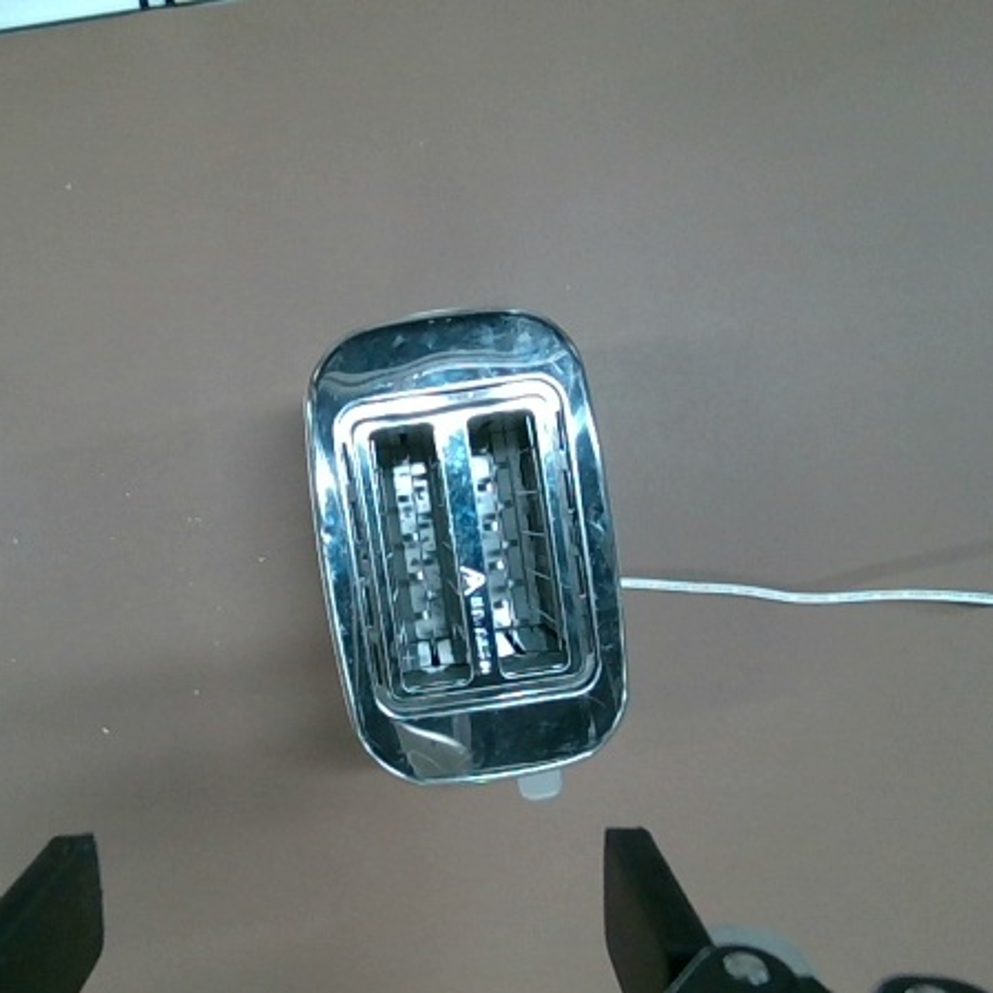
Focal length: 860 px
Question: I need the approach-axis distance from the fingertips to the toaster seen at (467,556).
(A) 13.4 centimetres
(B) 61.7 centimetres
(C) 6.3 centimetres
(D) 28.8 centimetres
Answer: (D)

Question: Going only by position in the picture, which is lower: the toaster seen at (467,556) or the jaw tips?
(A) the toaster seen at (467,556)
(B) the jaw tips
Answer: (B)

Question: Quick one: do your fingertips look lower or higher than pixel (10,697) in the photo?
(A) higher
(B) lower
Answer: (B)

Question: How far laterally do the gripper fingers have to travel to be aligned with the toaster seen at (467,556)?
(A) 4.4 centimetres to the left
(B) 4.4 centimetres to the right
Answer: (B)

